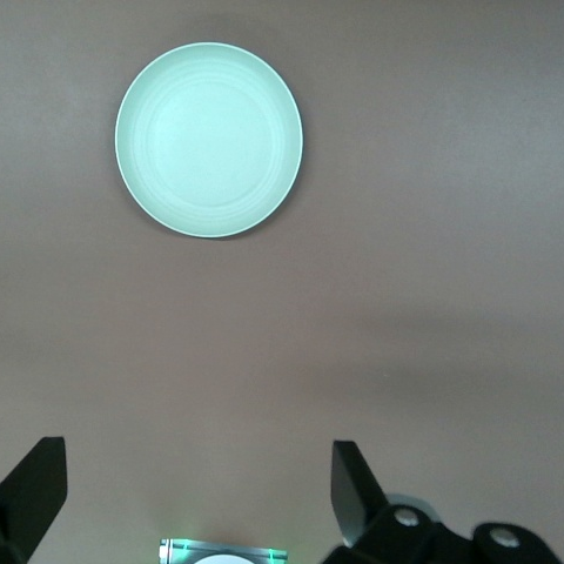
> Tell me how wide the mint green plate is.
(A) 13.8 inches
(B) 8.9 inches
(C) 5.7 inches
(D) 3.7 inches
B
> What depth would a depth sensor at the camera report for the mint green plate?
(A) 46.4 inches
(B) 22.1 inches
B
